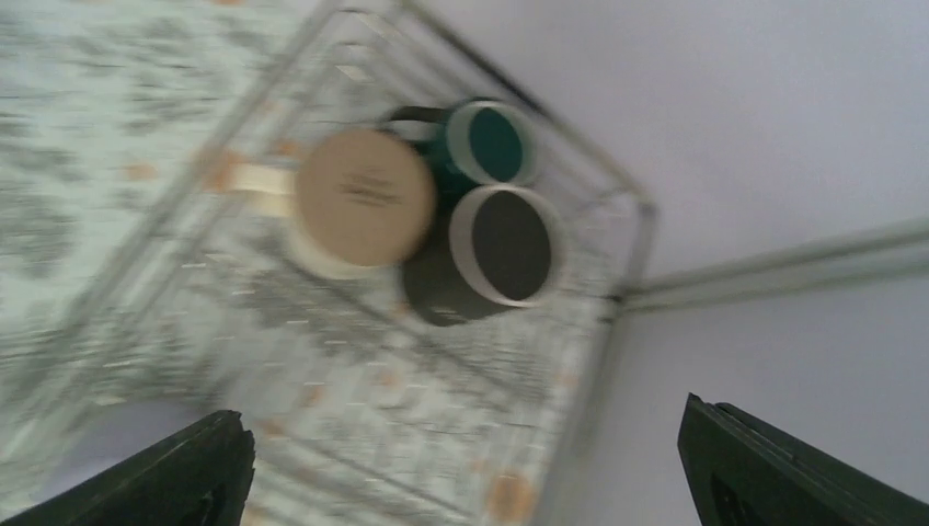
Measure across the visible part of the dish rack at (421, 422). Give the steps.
Physical size: about 47.5 cm
Edges: (110, 262), (644, 262)
Size in pixels = 644 - 110 = 534 px
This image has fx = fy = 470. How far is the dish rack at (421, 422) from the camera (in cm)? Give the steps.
Distance from the camera = focal length * physical size / size in pixels = 470 * 47.5 / 534 = 41.8 cm
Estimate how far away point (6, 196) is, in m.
0.299
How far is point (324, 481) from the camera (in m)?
0.351
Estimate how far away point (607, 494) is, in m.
0.439
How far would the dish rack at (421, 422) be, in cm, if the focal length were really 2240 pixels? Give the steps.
Distance from the camera = focal length * physical size / size in pixels = 2240 * 47.5 / 534 = 199.3 cm
